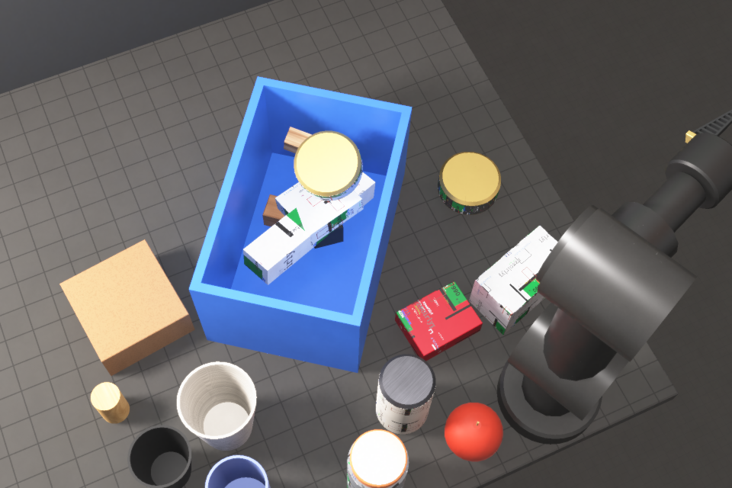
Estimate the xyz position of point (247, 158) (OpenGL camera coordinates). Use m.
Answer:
(-0.149, 0.108, -1.252)

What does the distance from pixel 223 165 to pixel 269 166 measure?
6.5 cm

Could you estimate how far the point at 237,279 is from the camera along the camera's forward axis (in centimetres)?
132.5

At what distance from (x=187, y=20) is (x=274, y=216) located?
362 mm

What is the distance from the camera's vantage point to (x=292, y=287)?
1322 millimetres

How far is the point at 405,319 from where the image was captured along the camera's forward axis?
1277mm

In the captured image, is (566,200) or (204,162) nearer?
(204,162)

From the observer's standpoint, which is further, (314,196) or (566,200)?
(566,200)

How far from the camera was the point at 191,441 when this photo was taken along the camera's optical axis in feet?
4.049

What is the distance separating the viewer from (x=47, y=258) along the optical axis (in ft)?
4.382

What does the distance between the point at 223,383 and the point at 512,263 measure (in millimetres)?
390

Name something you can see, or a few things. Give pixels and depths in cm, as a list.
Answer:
- cup (218, 405): 125.0 cm
- box (512, 281): 125.6 cm

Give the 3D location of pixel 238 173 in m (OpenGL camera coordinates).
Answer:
(-0.156, 0.086, -1.218)

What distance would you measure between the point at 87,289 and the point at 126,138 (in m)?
0.263

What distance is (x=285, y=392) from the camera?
1264 millimetres

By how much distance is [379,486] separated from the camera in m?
1.081

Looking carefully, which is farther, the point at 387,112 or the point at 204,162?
the point at 204,162

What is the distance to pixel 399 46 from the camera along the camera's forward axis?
4.907 feet
